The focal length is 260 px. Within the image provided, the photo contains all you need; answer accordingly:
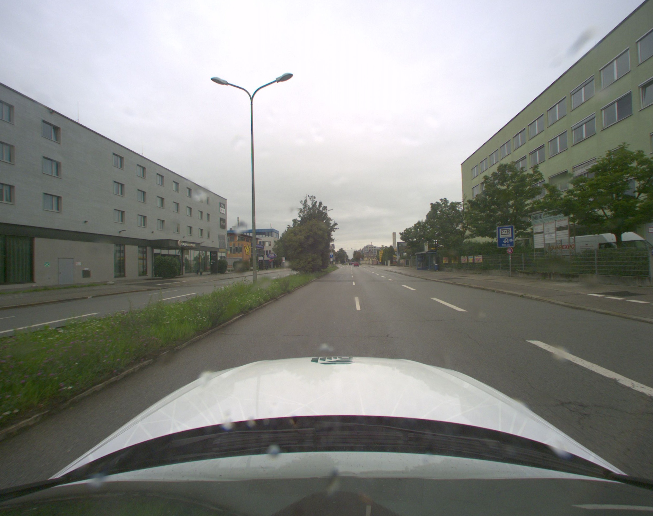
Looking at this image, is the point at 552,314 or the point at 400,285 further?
the point at 400,285

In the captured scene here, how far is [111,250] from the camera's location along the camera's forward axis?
28.2m

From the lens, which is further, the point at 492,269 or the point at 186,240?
the point at 186,240

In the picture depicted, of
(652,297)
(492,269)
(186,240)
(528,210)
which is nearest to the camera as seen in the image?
(652,297)

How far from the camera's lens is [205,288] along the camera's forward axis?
19.7 m

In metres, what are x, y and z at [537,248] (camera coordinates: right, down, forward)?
(15.49, -0.68, 18.64)

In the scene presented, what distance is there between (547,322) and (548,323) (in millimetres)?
100

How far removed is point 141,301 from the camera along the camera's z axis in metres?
12.4

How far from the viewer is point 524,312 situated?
773 centimetres

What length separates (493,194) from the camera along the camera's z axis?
2017 centimetres

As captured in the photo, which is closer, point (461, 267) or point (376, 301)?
point (376, 301)

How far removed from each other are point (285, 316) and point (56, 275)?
2747 centimetres

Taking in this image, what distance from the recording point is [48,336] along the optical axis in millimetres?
4192

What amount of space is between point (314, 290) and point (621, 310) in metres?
11.5

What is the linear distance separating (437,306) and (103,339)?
869cm

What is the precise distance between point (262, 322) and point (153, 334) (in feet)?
9.08

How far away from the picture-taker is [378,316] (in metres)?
7.30

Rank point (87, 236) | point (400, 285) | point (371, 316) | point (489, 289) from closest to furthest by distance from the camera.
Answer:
point (371, 316) < point (489, 289) < point (400, 285) < point (87, 236)

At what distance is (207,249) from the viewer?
47583 millimetres

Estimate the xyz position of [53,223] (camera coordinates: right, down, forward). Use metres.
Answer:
(-24.09, -3.00, 22.84)

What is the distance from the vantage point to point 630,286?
1098cm

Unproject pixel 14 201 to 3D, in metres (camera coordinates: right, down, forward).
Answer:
(-24.44, -4.38, 20.36)

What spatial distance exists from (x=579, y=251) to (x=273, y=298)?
19849mm
